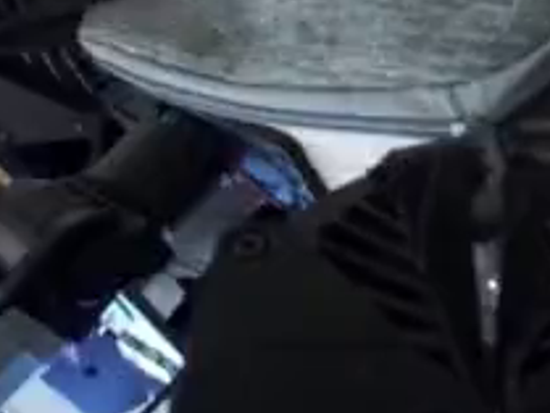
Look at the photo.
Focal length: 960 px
How far from the camera would you say the point at x=367, y=72 is? Report lengths in cm.
Around 22.5 centimeters.

What's the difference between how far the point at x=93, y=388 is and how far the point at x=140, y=330 is from the camera? Report lengths in cm.
Around 48.9 centimeters.

Which one is less deep in the scene, the point at x=293, y=11 or the point at x=30, y=43?
The point at x=293, y=11.

What's the distance between the point at x=153, y=188 and the point at x=140, y=330? Report lengths in cm.
Around 180.1 centimeters.

Tell me which of the point at x=461, y=122 and the point at x=153, y=188 is more distant from the lens.
The point at x=153, y=188.

How far do you reckon the point at x=30, y=43 is from the point at x=293, y=11? Report lengths in cm.
Around 14.6 centimeters.

how far apart the point at x=93, y=388 and the point at x=461, y=122
Report lengths in cm.
Around 272.4 centimeters.

